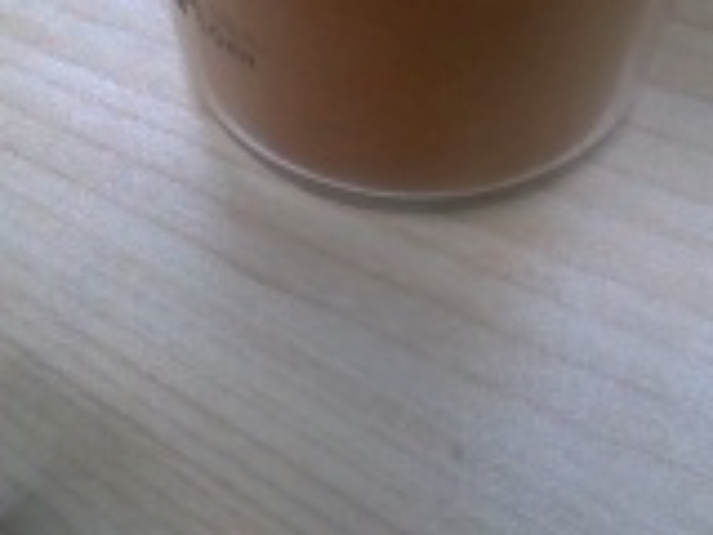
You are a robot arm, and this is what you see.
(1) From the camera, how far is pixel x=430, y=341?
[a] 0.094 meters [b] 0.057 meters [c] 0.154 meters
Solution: [a]
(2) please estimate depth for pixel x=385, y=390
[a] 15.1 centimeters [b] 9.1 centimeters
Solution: [b]
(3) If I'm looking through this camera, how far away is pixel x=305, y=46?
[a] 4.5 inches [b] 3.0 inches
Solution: [b]
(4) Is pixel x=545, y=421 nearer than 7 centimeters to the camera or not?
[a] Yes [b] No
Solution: [b]
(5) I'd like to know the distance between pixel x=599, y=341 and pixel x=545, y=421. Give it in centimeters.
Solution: 1.0 centimeters
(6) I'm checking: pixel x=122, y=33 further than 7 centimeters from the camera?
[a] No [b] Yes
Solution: [b]
